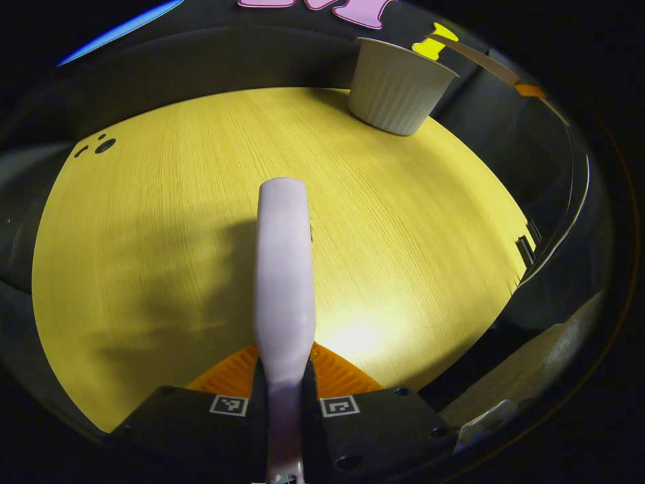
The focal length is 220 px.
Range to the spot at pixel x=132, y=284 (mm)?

149

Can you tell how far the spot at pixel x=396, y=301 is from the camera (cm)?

21.3

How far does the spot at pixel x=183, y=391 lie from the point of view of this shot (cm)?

5.3

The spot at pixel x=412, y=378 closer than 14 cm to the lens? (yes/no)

No.

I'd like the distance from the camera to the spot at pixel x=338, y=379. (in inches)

3.4

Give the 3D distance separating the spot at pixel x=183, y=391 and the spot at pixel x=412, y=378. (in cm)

22.5

